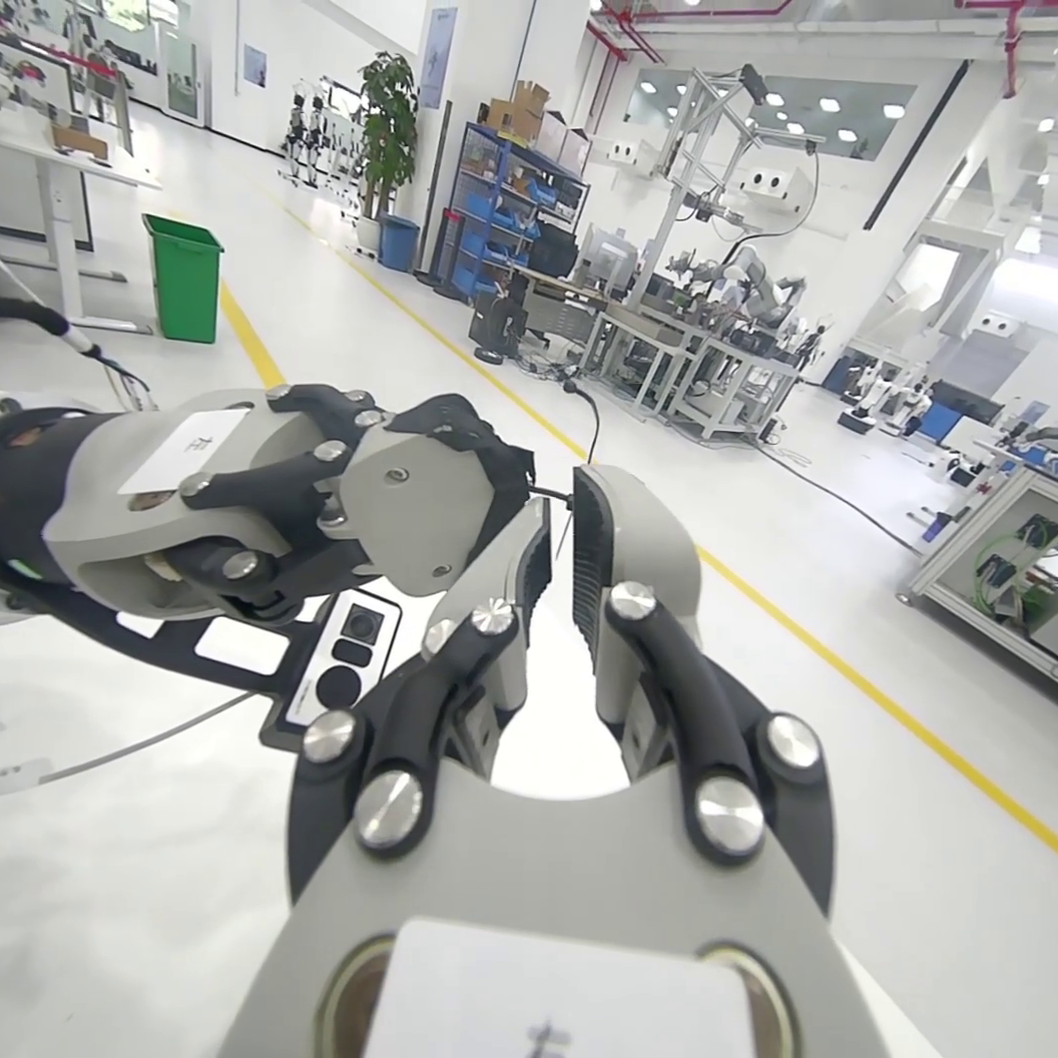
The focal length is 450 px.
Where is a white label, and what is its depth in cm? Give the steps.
Pixel: (464, 990)
Endpoints: (383, 988), (743, 988)
Apparent span = 743 - 383 = 360 px
Real span ≈ 3.4 cm
Distance = focal length × real span / apparent span = 450 × 3.4 / 360 = 4.2 cm
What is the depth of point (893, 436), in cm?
629.1
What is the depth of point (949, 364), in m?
5.599
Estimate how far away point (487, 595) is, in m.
0.092
